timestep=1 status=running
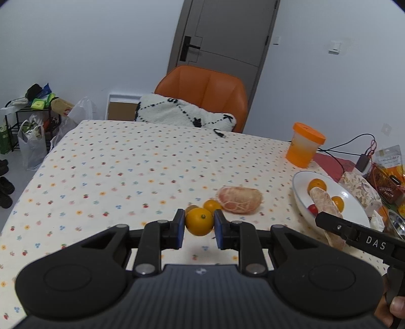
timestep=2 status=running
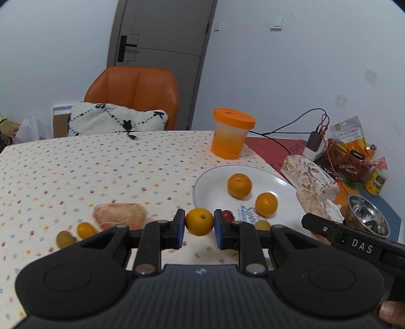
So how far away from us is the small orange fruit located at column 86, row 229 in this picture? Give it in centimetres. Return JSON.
{"result_cm": 18.7}
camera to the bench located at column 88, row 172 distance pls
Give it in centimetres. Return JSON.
{"result_cm": 30.4}
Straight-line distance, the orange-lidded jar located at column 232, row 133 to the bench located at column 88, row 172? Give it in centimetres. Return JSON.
{"result_cm": 31.1}
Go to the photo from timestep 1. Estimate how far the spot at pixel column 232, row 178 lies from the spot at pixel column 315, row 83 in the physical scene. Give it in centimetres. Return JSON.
{"result_cm": 113.5}
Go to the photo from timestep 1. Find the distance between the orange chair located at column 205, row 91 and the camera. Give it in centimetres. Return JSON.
{"result_cm": 92.5}
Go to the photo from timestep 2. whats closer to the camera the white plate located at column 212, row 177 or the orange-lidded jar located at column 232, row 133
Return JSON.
{"result": "white plate"}
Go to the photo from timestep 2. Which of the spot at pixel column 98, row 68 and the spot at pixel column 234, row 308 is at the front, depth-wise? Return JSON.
{"result": "spot at pixel column 234, row 308"}
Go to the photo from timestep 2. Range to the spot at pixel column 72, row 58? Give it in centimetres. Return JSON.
{"result_cm": 105.1}
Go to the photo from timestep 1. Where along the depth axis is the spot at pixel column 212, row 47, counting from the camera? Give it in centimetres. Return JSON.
{"result_cm": 139.6}
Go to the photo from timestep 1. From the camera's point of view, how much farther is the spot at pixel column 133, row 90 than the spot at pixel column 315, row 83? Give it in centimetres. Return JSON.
{"result_cm": 47.7}
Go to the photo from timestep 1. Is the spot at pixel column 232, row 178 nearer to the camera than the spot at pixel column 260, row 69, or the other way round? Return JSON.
{"result": "spot at pixel column 232, row 178"}
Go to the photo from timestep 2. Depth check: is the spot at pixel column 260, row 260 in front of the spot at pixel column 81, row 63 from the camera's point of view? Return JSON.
{"result": true}
